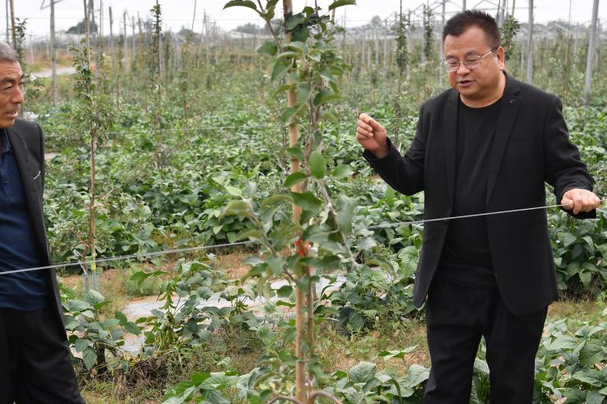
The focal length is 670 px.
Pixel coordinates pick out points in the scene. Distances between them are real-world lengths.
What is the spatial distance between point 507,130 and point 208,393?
1.60 meters

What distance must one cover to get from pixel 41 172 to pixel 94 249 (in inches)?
111

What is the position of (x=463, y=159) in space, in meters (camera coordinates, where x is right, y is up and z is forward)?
(0.59, 0.16, 2.51)

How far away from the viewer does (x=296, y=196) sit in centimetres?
172

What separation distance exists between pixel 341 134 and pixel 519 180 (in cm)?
874

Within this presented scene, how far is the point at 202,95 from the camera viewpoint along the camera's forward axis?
15021 mm

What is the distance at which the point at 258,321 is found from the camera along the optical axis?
13.6ft

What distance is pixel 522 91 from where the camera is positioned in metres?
2.47

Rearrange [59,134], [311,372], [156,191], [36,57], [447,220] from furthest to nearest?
[36,57] → [59,134] → [156,191] → [447,220] → [311,372]

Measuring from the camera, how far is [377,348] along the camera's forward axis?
4.34 m

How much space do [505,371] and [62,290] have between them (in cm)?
257

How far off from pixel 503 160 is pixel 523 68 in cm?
2258

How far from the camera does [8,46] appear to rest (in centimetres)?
236

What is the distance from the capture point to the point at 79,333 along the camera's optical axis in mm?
4132

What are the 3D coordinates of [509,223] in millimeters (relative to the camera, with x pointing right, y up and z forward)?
(717, -76, 2386)

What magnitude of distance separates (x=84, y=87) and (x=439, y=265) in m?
4.02

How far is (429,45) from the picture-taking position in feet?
41.2

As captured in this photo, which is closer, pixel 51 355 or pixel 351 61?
pixel 51 355

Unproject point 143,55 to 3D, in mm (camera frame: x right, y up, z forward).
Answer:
(-4191, 3852, 17486)

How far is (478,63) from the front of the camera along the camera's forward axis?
7.79 ft

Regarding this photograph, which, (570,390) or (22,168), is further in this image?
(570,390)

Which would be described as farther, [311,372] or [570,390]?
[570,390]

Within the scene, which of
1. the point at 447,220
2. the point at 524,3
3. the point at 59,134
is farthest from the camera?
the point at 524,3
